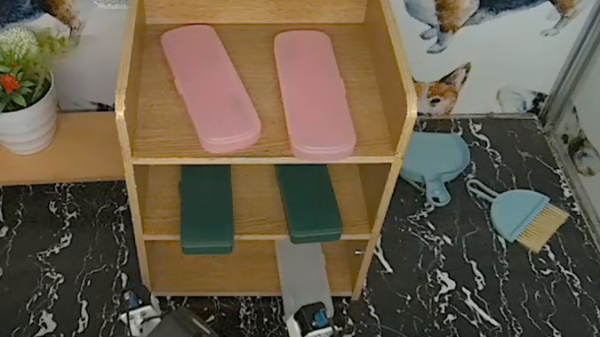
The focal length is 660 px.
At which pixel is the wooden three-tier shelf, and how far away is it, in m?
(372, 66), 0.862 m
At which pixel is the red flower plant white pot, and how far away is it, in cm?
(13, 86), 99.5 cm
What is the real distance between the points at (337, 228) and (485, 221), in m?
0.376
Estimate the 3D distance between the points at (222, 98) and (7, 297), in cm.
47.9
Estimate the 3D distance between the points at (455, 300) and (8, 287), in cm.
68.3
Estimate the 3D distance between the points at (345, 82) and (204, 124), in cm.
18.8
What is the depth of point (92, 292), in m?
1.023
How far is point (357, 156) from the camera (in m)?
0.758
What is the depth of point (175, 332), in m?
0.645
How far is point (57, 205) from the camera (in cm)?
112.9
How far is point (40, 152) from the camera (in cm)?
110.2
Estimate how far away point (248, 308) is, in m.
0.996
